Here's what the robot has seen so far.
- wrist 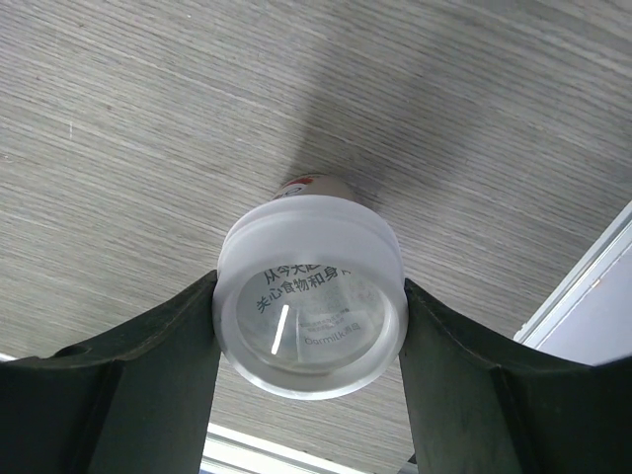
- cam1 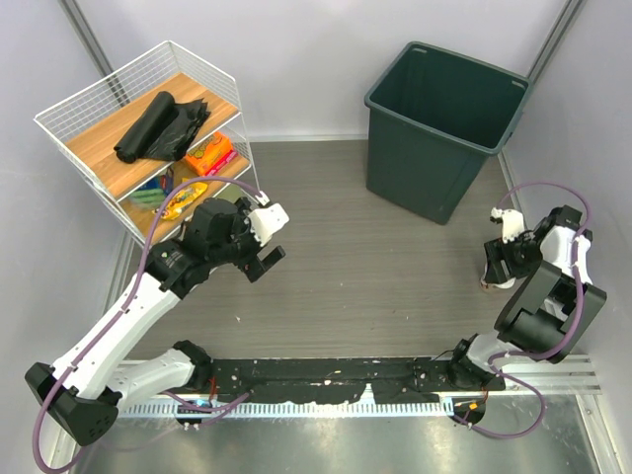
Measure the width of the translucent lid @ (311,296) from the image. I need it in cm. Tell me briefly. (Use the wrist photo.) Around 5.9 cm across.
